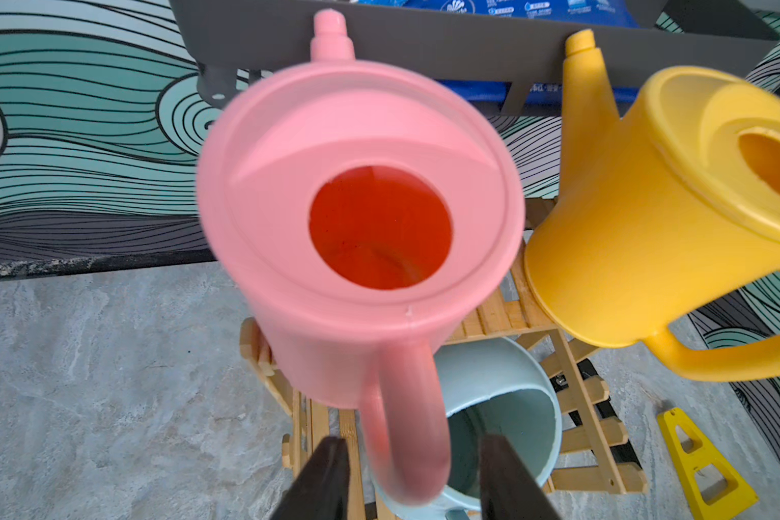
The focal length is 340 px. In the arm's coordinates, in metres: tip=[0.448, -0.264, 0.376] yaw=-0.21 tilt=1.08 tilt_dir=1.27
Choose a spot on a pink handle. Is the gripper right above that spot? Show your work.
Pink handle: at (407, 413)
Spot straight below the gripper: (413, 450)
Offset right in the picture ≈ -0.003 m
Offset up in the picture ≈ 0.005 m
Picture right, in the arm's axes = (cos(yaw), sin(yaw)) = (cos(-0.21), sin(-0.21)) = (0.978, -0.208)
Picture up, in the arm's axes = (-sin(yaw), cos(yaw)) = (0.208, 0.978)
Move = offset right · picture right + offset up · picture up = -0.003 · (0.978, -0.208) + 0.005 · (0.208, 0.978) = (-0.002, 0.006) m
New position = tip + move = (0.448, -0.264) + (-0.002, 0.006) = (0.446, -0.258) m
Length of the move = √((-0.002)² + 0.006²) = 0.006 m
Lined up (within 0.02 m)? 0.006 < 0.02, so yes
